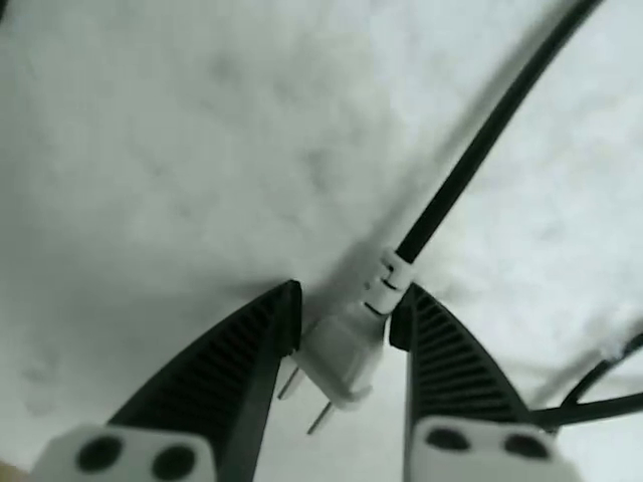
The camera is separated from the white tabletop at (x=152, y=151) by 10.6 cm.
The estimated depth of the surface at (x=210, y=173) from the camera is 10.8 cm.
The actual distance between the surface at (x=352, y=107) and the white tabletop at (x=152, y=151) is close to 4.7 cm.
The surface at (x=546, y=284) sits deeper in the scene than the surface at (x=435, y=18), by 2.9 cm.
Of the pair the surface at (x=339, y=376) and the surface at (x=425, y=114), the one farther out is the surface at (x=339, y=376).
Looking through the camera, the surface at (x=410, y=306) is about 11.5 cm away.
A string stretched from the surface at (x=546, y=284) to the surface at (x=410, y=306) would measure 3.8 cm.
